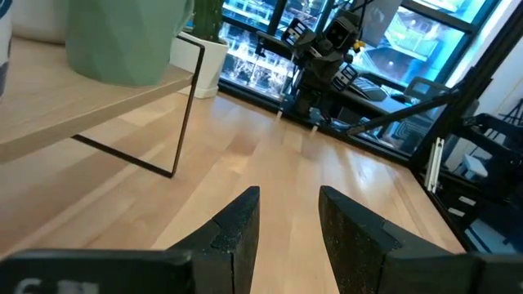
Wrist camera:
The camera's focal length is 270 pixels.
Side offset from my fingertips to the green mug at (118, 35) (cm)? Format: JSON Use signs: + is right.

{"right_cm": -11.5}

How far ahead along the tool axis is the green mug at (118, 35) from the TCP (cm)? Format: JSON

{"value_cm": 10.9}

